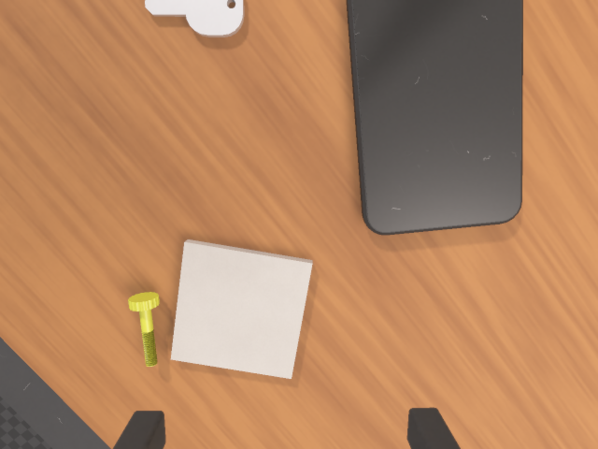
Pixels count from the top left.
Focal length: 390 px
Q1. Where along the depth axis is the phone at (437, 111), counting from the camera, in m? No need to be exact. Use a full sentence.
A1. The phone at (437, 111) sits 0.18 metres from the camera.

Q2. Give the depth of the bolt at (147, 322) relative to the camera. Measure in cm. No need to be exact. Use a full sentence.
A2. The z-distance from the camera to the bolt at (147, 322) is 20 centimetres.

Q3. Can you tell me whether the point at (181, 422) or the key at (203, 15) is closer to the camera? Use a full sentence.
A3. Of the point at (181, 422) and the key at (203, 15), the lower depth value goes to the key at (203, 15).

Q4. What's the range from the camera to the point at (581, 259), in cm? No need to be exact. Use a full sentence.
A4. The point at (581, 259) is at a depth of 20 centimetres.

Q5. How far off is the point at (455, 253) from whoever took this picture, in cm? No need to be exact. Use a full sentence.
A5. The point at (455, 253) has a depth from the camera of 20 centimetres.

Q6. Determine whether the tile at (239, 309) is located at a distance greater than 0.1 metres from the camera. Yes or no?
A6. yes

